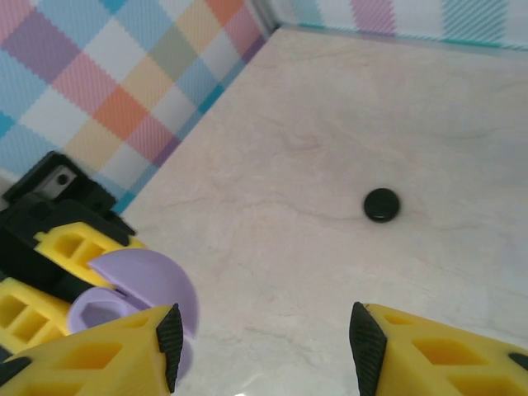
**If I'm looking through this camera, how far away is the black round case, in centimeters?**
About 42.7 cm.

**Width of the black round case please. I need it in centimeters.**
About 4.6 cm.

